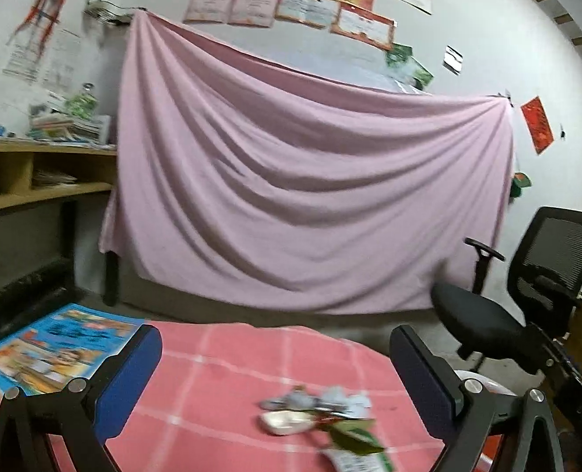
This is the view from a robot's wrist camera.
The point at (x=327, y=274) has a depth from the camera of 1059 mm.
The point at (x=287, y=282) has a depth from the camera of 1034 mm.
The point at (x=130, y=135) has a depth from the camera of 834 mm.
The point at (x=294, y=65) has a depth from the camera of 950 mm.
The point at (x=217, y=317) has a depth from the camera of 1121 mm.
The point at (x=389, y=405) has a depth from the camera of 276 mm.
